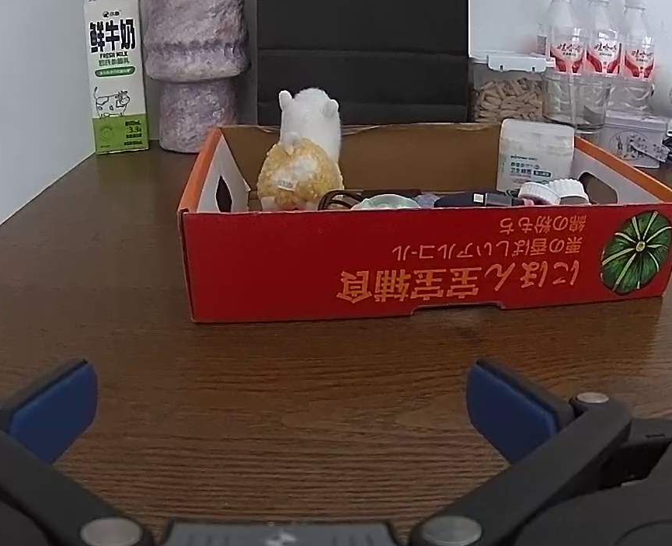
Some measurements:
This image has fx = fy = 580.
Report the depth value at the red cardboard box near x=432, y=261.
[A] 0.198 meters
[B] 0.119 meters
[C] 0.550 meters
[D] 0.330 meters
D
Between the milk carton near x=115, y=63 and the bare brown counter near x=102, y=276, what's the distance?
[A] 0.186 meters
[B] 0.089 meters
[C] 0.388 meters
C
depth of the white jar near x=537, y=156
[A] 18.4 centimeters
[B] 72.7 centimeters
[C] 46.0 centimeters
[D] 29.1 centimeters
C
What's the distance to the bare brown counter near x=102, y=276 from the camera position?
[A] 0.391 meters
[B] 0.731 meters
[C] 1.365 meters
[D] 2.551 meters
A
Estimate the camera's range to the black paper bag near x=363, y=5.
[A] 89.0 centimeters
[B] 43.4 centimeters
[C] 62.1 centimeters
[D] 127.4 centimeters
C
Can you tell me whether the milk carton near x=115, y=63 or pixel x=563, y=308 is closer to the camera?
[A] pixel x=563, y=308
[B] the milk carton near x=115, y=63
A
